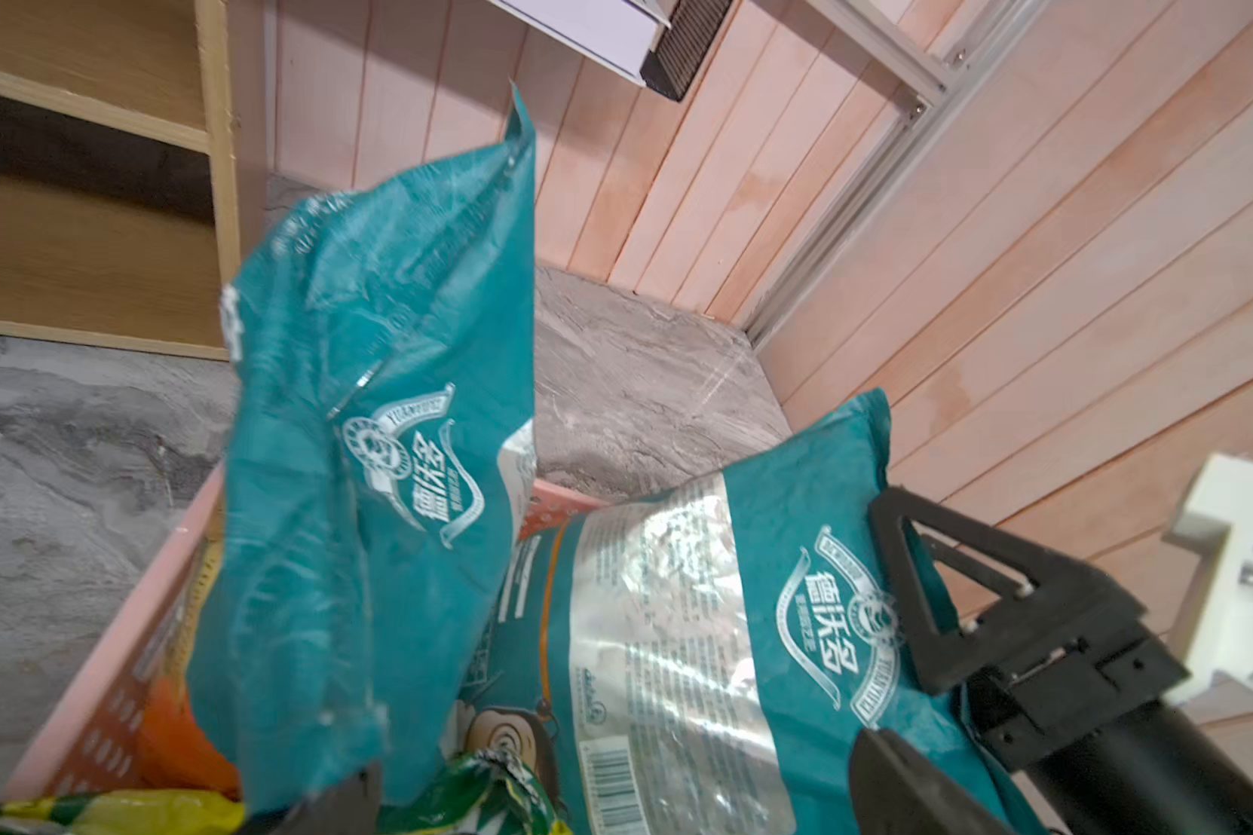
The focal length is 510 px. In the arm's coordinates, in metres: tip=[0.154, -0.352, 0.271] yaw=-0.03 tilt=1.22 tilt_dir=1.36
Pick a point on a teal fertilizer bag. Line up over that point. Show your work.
Teal fertilizer bag: at (690, 661)
Going straight down, the gripper lands at: (459, 830)
Offset right in the image ≈ 0.079 m
Offset up in the image ≈ 0.057 m
Image right, in the arm's axes = (cos(yaw), sin(yaw)) = (cos(-0.03), sin(-0.03)) = (1.000, -0.030)
Image up, in the arm's axes = (-sin(yaw), cos(yaw)) = (0.030, 1.000)
Move = offset right × image right + offset up × image up = 0.079 × (1.000, -0.030) + 0.057 × (0.030, 1.000) = (0.081, 0.055) m
New position = tip + move = (0.154, -0.352) + (0.081, 0.055) = (0.235, -0.297) m
Distance to move = √(0.081² + 0.055²) = 0.098 m
Lined up to begin with (within 0.02 m)? 0.098 ≥ 0.02, so no
